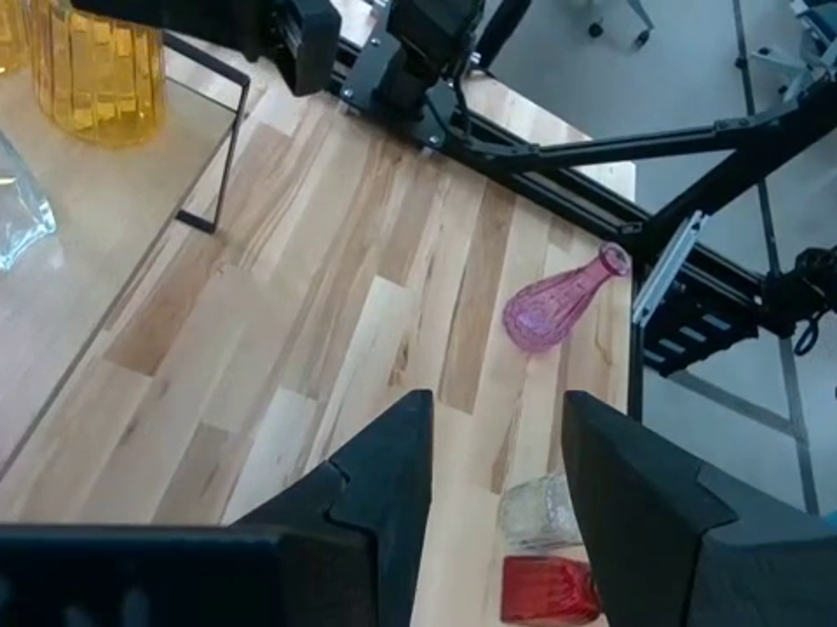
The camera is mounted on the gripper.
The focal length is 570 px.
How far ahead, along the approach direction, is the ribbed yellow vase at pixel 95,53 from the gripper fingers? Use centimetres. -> 22.4 cm
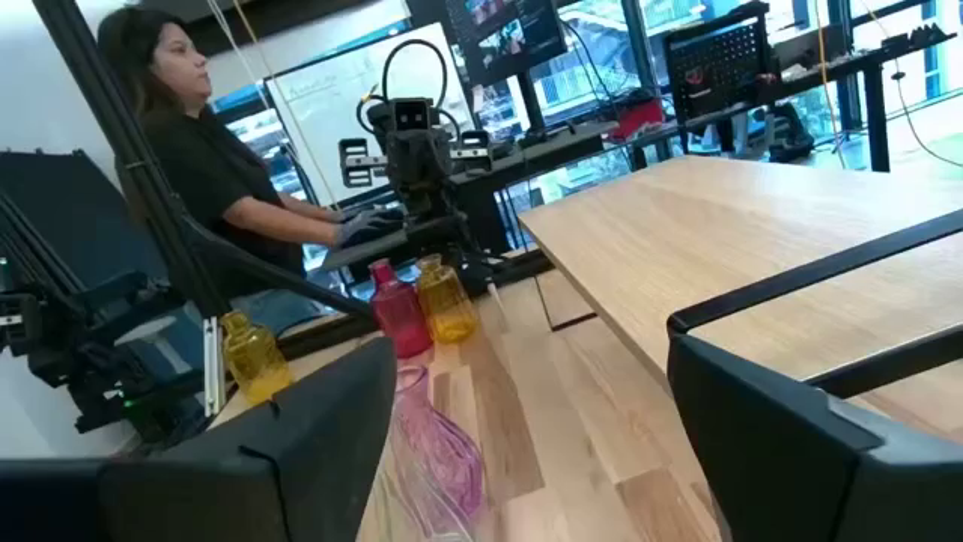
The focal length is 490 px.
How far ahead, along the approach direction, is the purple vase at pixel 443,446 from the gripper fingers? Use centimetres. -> 25.4 cm
